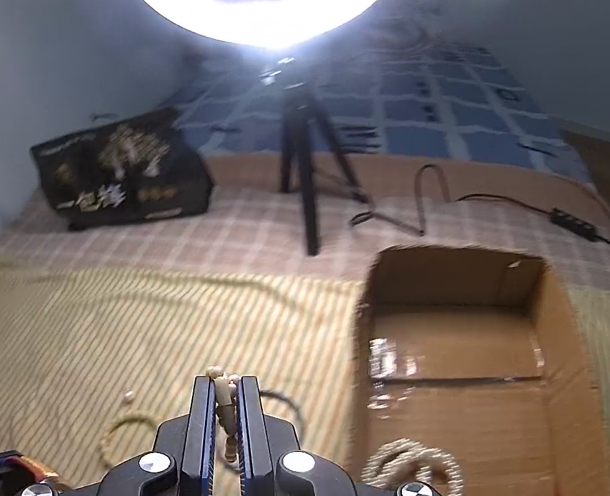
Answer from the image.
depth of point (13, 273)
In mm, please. Around 431 mm
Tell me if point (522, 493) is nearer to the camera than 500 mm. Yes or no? Yes
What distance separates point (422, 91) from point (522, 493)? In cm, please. Around 83 cm
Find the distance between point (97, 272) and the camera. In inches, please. Around 16 in
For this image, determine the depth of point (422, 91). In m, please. Around 0.83 m
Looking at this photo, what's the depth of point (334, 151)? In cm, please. Around 43 cm
